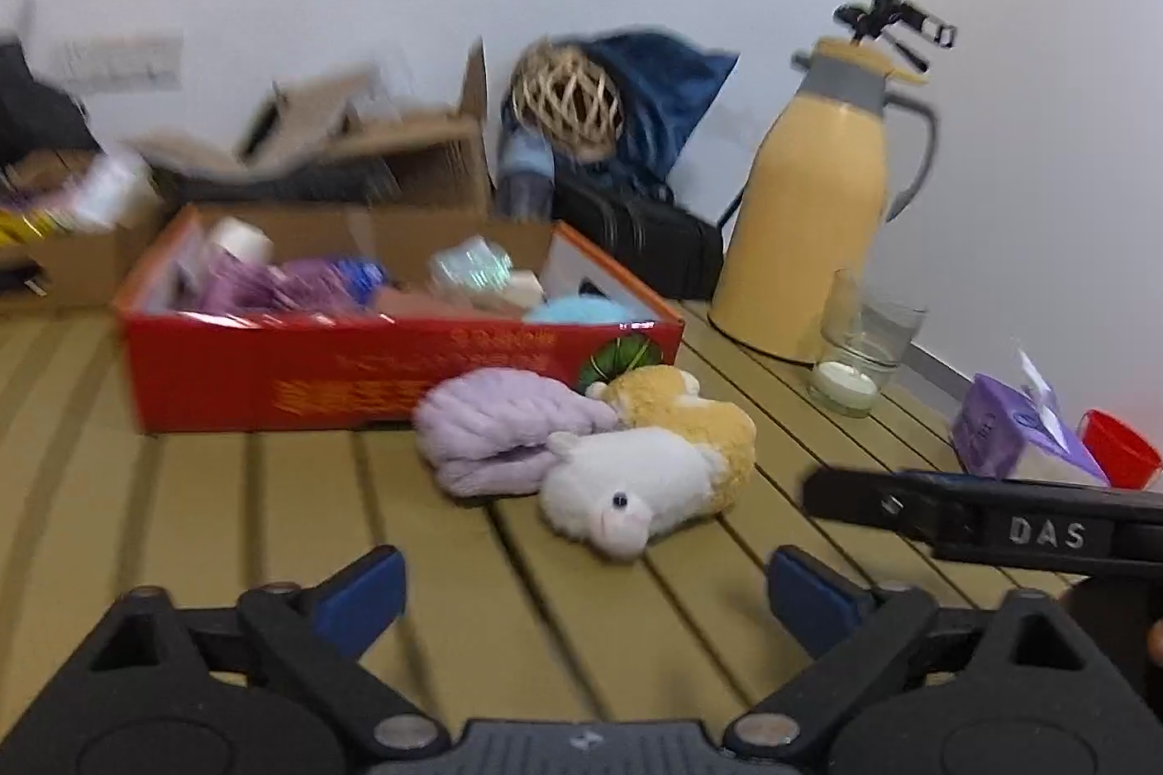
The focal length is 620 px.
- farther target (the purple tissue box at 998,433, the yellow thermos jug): the yellow thermos jug
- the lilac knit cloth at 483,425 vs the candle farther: the candle
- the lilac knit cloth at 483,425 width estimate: 7 cm
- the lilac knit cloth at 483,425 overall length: 10 cm
